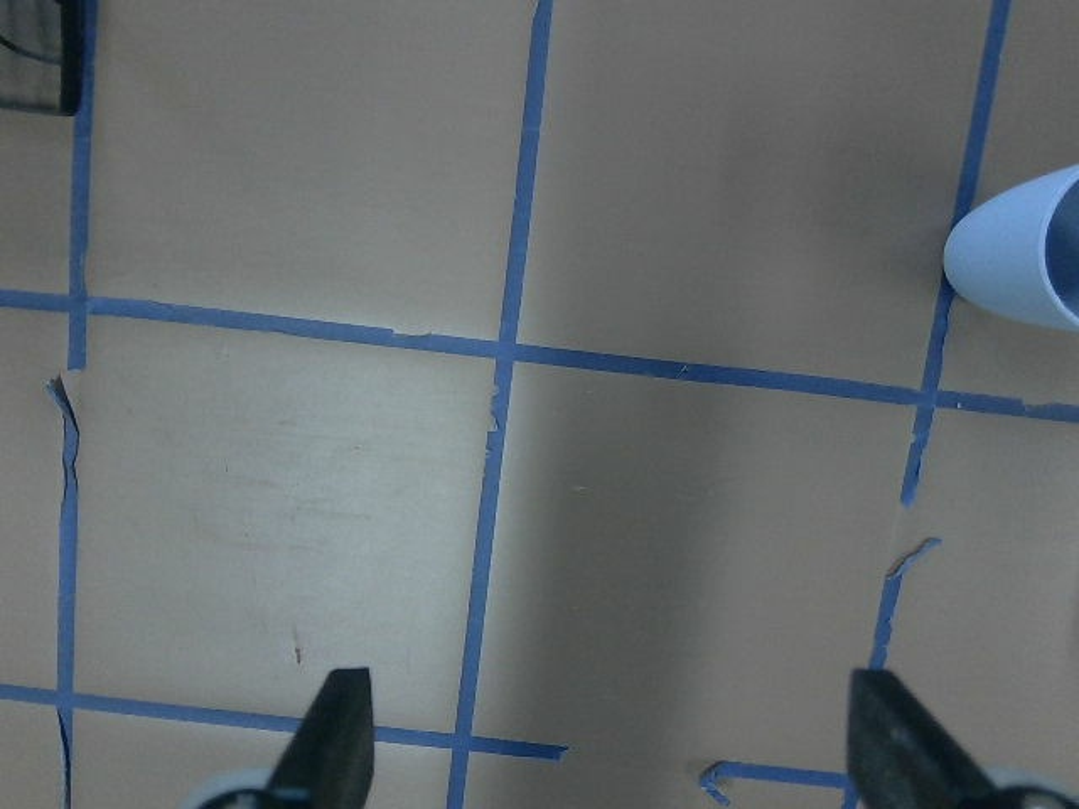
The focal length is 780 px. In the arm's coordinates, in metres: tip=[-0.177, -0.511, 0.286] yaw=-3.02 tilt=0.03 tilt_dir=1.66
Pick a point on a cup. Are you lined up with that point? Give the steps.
Cup: at (1014, 248)
Spot straight below the gripper: (566, 441)
Offset right in the image ≈ 0.197 m
Offset up in the image ≈ 0.101 m
Image right, in the arm's axes = (cos(yaw), sin(yaw)) = (cos(-3.02), sin(-3.02)) = (-0.993, -0.121)
Image up, in the arm's axes = (-sin(yaw), cos(yaw)) = (0.121, -0.993)
Move = offset right × image right + offset up × image up = 0.197 × (-0.993, -0.121) + 0.101 × (0.121, -0.993) = (-0.183, -0.124) m
Target = tip + move = (-0.177, -0.511) + (-0.183, -0.124) = (-0.360, -0.635) m
Length of the move = √((-0.183)² + (-0.124)²) = 0.221 m
Lined up (within 0.02 m)? 0.221 ≥ 0.02, so no
